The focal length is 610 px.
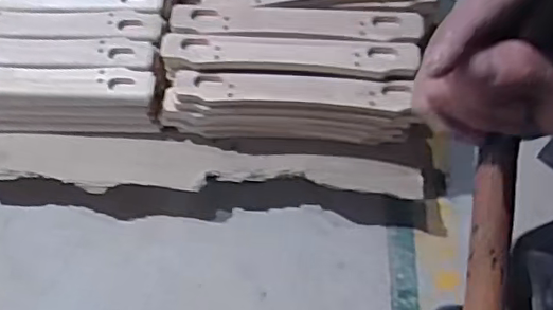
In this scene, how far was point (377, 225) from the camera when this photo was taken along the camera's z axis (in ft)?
4.617

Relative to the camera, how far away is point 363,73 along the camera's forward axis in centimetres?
121.3

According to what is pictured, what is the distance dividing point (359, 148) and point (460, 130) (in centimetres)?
103.2

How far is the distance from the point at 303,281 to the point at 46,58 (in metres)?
0.734

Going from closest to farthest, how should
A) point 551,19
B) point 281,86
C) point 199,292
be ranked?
point 551,19 → point 281,86 → point 199,292

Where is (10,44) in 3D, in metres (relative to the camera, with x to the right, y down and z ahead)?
(-0.581, -0.239, 1.266)

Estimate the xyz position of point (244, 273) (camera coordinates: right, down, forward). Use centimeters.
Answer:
(-7.3, 25.7, 135.8)

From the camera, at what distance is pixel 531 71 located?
0.275m

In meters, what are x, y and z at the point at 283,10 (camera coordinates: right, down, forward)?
(0.014, -0.299, 1.262)

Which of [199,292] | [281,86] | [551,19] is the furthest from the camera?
[199,292]

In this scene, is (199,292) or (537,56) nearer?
(537,56)

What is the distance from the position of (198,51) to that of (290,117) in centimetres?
22.9

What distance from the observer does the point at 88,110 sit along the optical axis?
127.4cm

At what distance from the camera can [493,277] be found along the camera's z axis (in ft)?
1.110

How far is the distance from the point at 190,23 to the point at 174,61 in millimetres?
88

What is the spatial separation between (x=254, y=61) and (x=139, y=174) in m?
0.349

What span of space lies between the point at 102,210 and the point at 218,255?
28.8cm

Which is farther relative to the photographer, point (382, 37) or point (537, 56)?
point (382, 37)

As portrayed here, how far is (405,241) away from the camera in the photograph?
55.41 inches

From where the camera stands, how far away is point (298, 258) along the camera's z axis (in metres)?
1.383

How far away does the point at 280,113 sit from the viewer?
1237 millimetres

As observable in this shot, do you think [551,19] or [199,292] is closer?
[551,19]

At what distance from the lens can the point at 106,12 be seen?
1.298m
